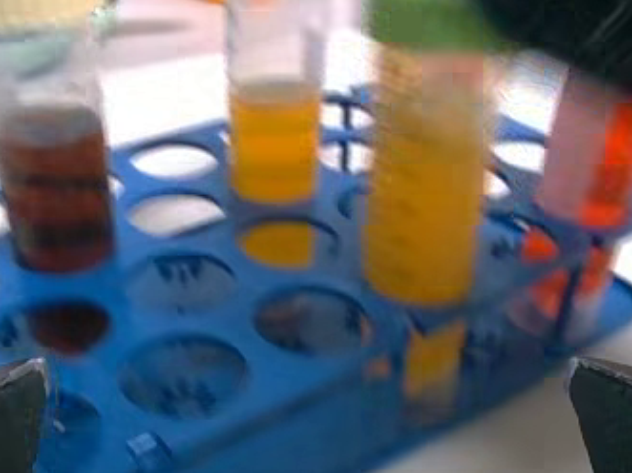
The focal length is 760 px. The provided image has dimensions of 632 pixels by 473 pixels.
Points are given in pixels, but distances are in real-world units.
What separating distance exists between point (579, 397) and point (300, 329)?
9.0cm

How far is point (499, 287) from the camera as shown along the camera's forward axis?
0.196 metres

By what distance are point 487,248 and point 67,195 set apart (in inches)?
4.38

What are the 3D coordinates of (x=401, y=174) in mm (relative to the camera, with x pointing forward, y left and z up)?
(173, -19, 13)

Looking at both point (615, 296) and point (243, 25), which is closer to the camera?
point (243, 25)

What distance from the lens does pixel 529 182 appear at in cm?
24.8

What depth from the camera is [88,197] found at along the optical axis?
18.7cm

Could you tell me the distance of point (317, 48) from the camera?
0.213m

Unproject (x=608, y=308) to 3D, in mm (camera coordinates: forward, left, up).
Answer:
(264, -98, -25)

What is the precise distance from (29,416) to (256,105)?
143 mm

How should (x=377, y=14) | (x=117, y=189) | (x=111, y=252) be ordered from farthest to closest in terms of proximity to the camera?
(x=117, y=189), (x=111, y=252), (x=377, y=14)

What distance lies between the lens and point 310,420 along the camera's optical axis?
6.58 inches

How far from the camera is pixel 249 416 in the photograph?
0.149 metres

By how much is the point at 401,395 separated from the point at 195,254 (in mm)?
66

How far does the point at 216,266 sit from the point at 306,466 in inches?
2.31

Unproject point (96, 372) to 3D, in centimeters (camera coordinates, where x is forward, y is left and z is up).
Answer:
(15.7, 4.7, -2.9)

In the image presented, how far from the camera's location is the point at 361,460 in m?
0.188

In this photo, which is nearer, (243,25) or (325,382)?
(325,382)

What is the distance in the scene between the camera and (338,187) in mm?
240

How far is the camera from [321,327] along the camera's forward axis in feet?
0.605

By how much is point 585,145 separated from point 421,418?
0.087 m

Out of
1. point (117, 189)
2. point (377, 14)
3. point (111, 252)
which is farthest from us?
point (117, 189)

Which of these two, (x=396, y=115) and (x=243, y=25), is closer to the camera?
(x=396, y=115)
